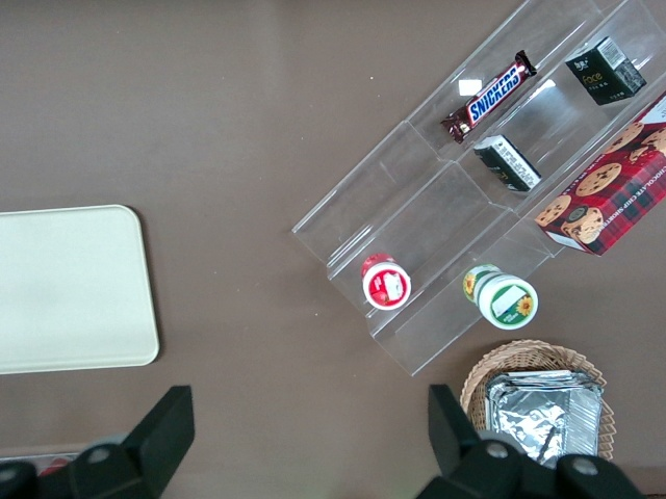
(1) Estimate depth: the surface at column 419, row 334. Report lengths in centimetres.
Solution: Close to 59.9 centimetres.
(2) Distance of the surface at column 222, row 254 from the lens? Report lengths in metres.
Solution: About 0.615 metres from the camera.
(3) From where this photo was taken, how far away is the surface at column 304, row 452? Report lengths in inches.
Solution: Depth: 26.3 inches.
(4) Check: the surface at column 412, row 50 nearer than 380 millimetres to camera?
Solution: no
